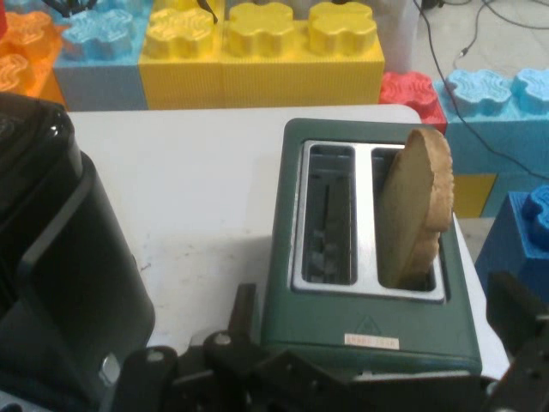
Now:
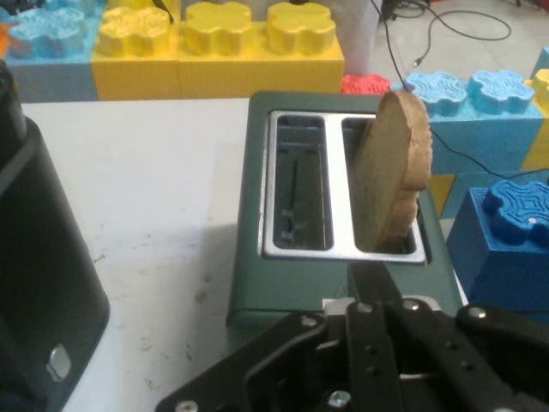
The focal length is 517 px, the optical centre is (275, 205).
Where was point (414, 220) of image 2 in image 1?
[436, 257]
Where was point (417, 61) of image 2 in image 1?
[463, 51]
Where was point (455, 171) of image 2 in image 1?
[497, 170]
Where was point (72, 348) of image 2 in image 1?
[121, 356]
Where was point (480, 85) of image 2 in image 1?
[525, 84]
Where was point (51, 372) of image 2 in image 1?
[103, 379]
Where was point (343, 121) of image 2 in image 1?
[373, 151]
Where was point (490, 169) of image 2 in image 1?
[533, 169]
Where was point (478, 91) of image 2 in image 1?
[522, 90]
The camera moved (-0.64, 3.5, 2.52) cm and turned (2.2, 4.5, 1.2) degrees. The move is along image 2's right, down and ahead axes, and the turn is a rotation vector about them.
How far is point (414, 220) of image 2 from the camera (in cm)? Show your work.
In image 1: (436, 257)
Lens distortion: small
Without the rotation = (436, 257) rotated by (-2.2, -4.5, -1.2) degrees = (394, 273)
Parallax in y = 273 − 220 = 53 px
Pixels from centre = 273 − 205 = 68 px
Depth = (focal length × move down − pixels from centre × move ahead) ÷ parallax = (517 × 3.5 − 68 × 2.52) ÷ 53 = (1809.5 − 171.36) ÷ 53 = 1638.14 ÷ 53 = 30.9 cm
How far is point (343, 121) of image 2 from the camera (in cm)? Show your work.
In image 1: (373, 151)
Lens distortion: small
Without the rotation = (373, 151) rotated by (-2.2, -4.5, -1.2) degrees = (330, 170)
Parallax in y = 170 − 121 = 49 px
Pixels from centre = 170 − 205 = -35 px
Depth = (focal length × move down − pixels from centre × move ahead) ÷ parallax = (517 × 3.5 − (-35) × 2.52) ÷ 49 = (1809.5 − (-88.2)) ÷ 49 = 1897.7 ÷ 49 = 38.7 cm
